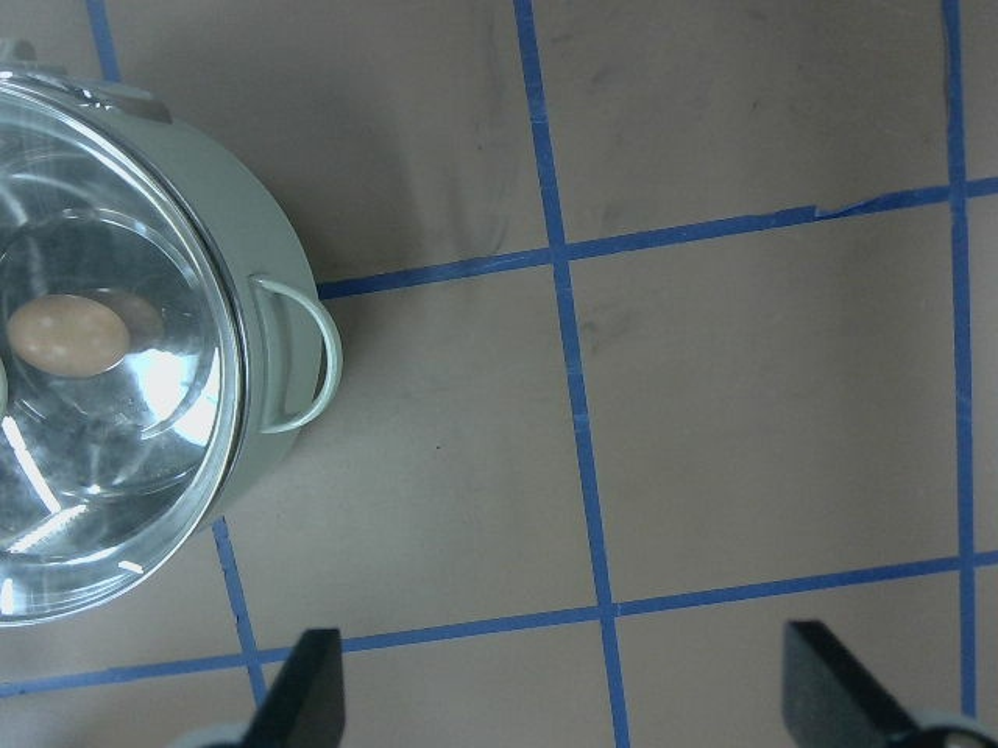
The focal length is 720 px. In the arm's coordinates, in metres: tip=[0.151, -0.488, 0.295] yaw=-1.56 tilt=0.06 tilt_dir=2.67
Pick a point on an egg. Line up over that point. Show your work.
Egg: pixel (64, 334)
Going straight down, the gripper lands at: (536, 397)
Error right in the image ≈ -0.245 m
Error up in the image ≈ 0.052 m
Image right, in the arm's axes = (cos(yaw), sin(yaw)) = (cos(-1.56), sin(-1.56)) = (0.011, -1.000)
Image up, in the arm's axes = (-sin(yaw), cos(yaw)) = (1.000, 0.011)
Move = error right * image right + error up * image up = -0.245 * (0.011, -1.000) + 0.052 * (1.000, 0.011) = (0.049, 0.246) m
Target = tip + move = (0.151, -0.488) + (0.049, 0.246) = (0.200, -0.242) m
Length of the move = sqrt(0.049^2 + 0.246^2) = 0.251 m
Lined up to begin with (within 0.02 m)? 0.251 >= 0.02, so no
